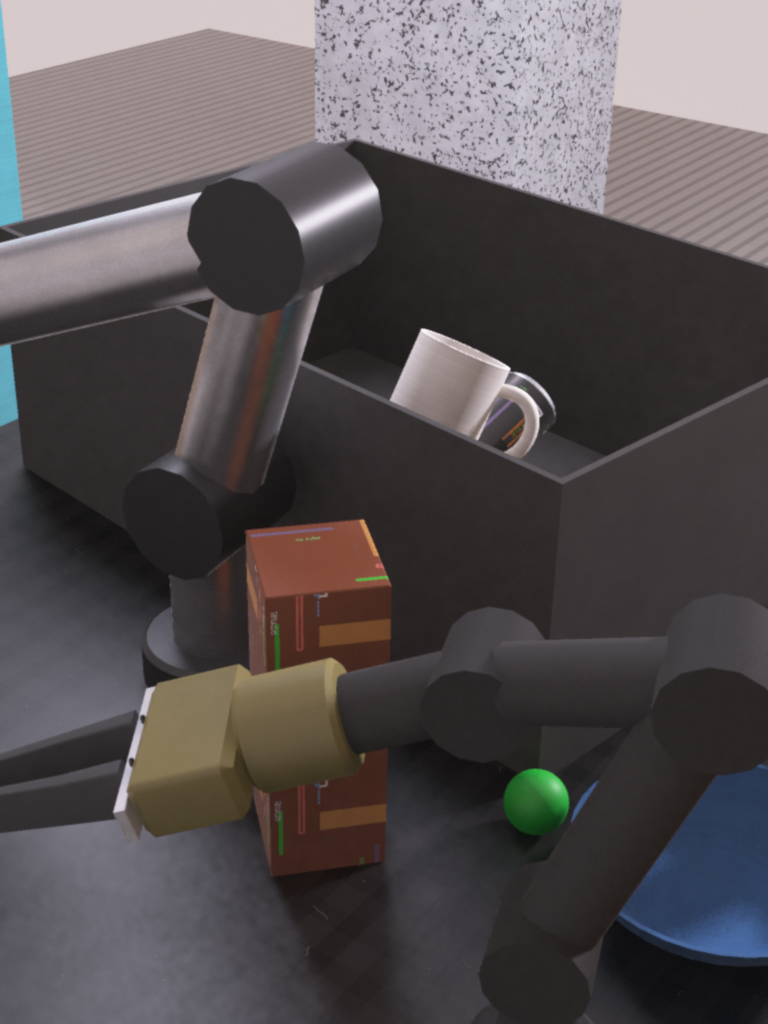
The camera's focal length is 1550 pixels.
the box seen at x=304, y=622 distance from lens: 835 millimetres
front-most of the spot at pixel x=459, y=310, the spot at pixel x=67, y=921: the spot at pixel x=67, y=921
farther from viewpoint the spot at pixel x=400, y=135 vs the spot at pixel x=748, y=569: the spot at pixel x=400, y=135
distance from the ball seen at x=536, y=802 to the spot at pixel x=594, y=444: 538 millimetres
